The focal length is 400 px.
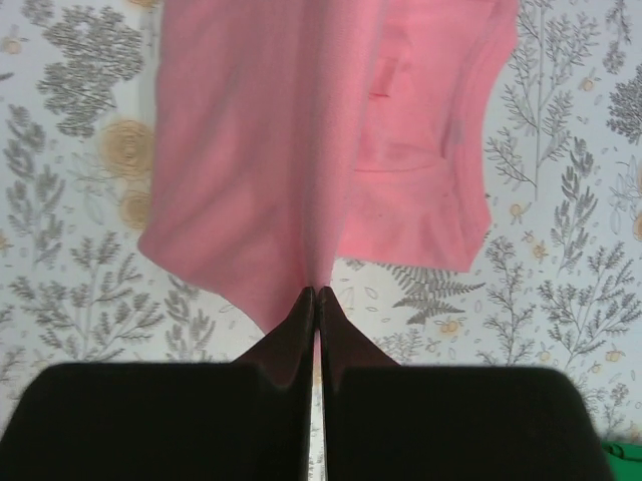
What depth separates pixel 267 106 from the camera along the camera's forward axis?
0.24m

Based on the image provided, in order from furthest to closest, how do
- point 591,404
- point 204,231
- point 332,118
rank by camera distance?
point 591,404, point 204,231, point 332,118

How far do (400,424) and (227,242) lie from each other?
0.794 feet

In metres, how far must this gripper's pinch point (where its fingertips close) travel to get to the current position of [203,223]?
0.14

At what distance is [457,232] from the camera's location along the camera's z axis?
303 mm

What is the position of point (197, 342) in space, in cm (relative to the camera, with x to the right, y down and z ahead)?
(-9.5, 7.4, 30.0)

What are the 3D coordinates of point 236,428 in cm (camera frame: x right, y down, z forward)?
(-0.7, 1.5, 3.2)

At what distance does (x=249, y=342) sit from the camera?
12.02 inches

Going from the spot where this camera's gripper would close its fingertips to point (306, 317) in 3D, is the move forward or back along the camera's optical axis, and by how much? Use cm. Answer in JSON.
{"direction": "back", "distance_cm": 3.9}

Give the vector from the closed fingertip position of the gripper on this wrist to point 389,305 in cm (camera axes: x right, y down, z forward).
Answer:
(5.6, 2.9, 16.4)

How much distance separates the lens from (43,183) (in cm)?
26.5

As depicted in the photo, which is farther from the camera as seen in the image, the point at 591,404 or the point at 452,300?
the point at 591,404

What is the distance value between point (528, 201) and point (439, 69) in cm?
12.6

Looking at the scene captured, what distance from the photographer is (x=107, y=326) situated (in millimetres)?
289

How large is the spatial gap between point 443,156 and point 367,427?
279 mm

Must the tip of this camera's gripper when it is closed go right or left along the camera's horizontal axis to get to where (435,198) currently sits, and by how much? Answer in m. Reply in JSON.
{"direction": "right", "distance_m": 0.086}

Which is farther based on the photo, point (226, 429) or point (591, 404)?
point (591, 404)

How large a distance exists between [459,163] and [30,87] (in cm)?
29.6

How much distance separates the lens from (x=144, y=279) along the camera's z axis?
0.29m

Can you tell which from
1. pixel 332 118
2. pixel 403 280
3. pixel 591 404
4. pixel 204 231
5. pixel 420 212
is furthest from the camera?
pixel 591 404

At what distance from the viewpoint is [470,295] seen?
32.0 centimetres

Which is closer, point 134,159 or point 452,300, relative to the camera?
point 134,159

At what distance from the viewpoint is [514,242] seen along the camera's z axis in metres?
0.32

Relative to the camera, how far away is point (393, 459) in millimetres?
29

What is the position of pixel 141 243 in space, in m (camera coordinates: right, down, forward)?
(-0.128, -0.001, 0.280)

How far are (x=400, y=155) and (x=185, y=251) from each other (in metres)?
0.16
